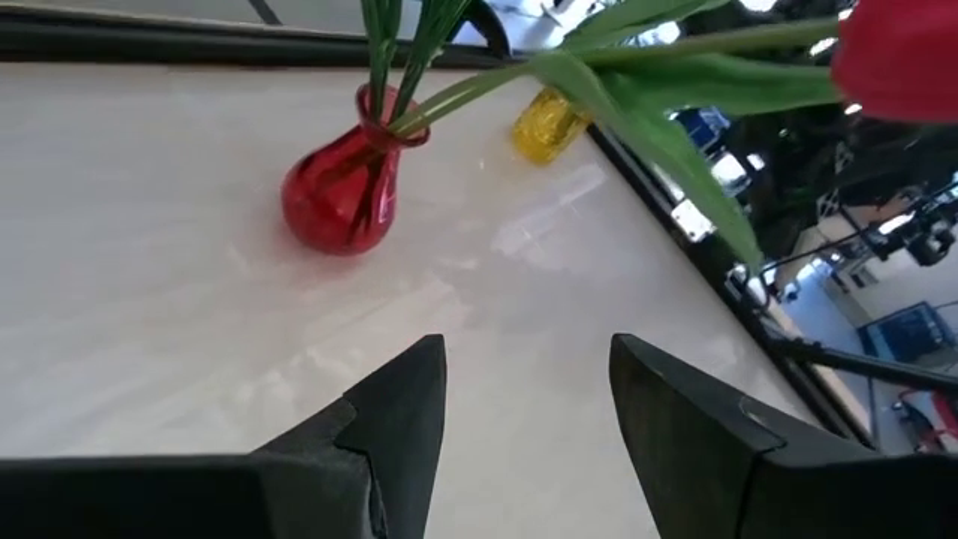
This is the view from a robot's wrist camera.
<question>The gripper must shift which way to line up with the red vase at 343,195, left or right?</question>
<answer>Left</answer>
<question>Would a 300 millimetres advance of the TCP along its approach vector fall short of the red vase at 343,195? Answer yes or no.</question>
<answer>No</answer>
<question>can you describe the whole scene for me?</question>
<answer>a shiny red vase holding green stems and a red flower stands on a pale surface, with a shiny yellow object nearby. two black gripper fingers reach in from the bottom, and a cluttered room shows in the background on the right.</answer>
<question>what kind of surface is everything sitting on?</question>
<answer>a pale, slightly shiny tabletop</answer>
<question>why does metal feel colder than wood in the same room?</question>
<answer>metal conducts heat away from your skin faster than wood does.</answer>
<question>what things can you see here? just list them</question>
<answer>red vase, green stems and leaves, red flower, shiny yellow object, black gripper fingers</answer>
